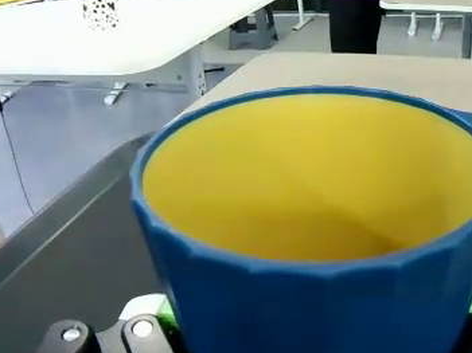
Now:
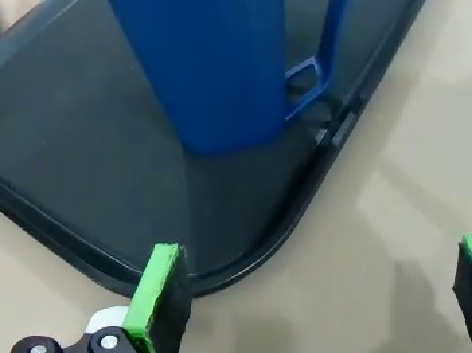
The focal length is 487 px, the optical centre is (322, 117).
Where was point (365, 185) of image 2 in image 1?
out of view
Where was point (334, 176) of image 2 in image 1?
out of view
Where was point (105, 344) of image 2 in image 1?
on the gripper
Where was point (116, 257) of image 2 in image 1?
out of view
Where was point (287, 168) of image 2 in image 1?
out of view
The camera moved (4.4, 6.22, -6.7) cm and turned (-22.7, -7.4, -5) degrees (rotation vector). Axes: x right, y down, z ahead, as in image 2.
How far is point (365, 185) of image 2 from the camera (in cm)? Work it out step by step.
Same point in image 1: out of view, so can't triangulate
Depth by eye: about 21.0 cm
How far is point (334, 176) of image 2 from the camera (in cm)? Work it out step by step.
Same point in image 1: out of view, so can't triangulate
Depth by eye: about 21.5 cm
